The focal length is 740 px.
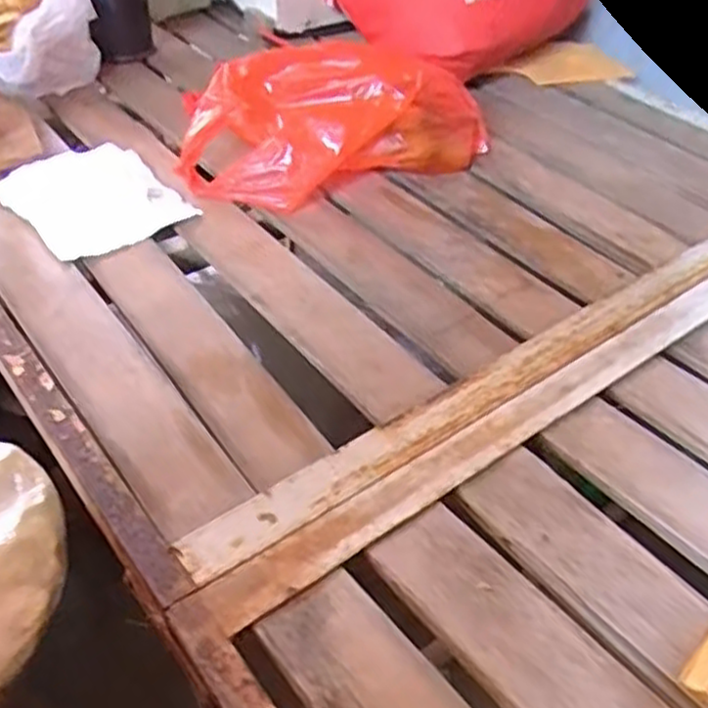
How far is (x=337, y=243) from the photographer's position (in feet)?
2.072

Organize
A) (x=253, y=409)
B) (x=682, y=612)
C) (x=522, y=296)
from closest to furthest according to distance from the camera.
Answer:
(x=682, y=612) → (x=253, y=409) → (x=522, y=296)

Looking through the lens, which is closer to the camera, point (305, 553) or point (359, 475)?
point (305, 553)

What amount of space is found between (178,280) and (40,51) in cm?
37.0

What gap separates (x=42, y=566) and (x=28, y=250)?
0.264 metres

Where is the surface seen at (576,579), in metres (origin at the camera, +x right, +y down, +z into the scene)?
(0.121, 0.122, 0.402)

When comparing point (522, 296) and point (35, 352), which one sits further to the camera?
point (522, 296)

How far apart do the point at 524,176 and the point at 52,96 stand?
0.520m

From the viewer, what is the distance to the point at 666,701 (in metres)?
0.346

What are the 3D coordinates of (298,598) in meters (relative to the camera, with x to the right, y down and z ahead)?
(-0.029, 0.130, 0.393)

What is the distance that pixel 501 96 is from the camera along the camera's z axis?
856mm

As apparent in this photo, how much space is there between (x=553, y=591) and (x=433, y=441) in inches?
4.75

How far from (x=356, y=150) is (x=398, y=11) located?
0.263 metres

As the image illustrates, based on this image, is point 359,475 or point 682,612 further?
point 359,475

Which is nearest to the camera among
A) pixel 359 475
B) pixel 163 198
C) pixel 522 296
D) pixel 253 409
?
pixel 359 475

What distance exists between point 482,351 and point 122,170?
37.0 centimetres

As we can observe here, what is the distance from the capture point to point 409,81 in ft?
2.201

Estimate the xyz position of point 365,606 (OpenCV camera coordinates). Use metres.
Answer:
(0.006, 0.134, 0.392)

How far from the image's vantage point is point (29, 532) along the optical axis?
17.53 inches

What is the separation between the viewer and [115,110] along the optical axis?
2.725 ft

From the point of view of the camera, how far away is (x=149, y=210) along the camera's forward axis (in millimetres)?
643

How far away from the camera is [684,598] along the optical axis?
0.391 meters

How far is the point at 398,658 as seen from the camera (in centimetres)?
36.8
